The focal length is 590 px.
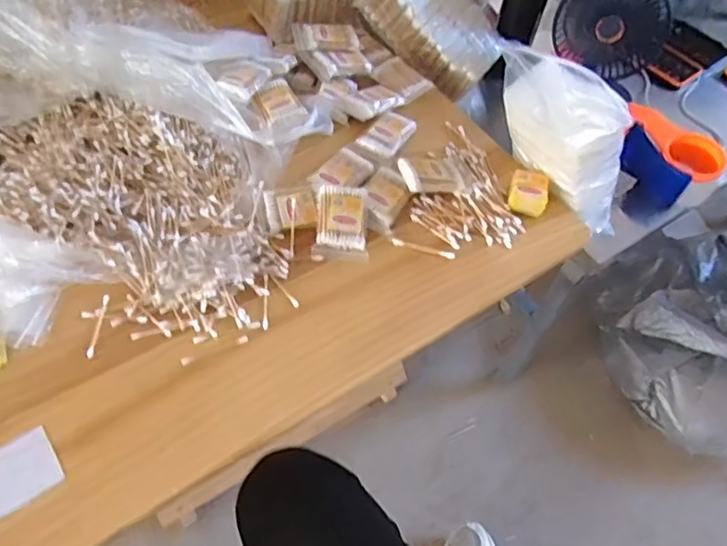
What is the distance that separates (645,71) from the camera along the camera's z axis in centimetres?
104.1

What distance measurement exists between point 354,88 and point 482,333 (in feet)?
1.864

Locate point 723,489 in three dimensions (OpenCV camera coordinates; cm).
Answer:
(64.1, 38.6, 109.0)

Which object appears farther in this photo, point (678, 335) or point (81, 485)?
point (678, 335)

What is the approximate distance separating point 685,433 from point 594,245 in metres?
0.528

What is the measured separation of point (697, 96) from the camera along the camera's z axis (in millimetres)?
1069

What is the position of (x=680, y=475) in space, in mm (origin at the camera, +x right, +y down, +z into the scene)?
(566, 363, 1092)

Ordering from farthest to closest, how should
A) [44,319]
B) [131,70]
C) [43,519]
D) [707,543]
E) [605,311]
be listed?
[605,311] → [707,543] → [131,70] → [44,319] → [43,519]

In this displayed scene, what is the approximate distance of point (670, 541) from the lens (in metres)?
1.046

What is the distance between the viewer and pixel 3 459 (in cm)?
54.8

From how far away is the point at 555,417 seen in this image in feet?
3.701

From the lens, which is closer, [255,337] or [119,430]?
[119,430]

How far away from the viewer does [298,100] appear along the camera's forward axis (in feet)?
2.518

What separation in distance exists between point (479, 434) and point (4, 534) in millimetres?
812

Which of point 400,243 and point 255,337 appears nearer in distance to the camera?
point 255,337

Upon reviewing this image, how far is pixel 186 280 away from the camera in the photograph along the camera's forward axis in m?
0.655

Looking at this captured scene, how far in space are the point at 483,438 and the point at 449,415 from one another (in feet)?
0.246

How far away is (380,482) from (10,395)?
26.17 inches

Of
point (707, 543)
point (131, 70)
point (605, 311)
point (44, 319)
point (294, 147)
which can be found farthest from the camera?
point (605, 311)

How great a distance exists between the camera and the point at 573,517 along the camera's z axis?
41.88 inches

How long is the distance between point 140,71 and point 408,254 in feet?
1.274

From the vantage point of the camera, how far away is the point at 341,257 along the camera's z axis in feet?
2.286

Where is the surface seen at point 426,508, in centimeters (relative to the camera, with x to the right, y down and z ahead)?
(11.1, 41.6, 105.8)
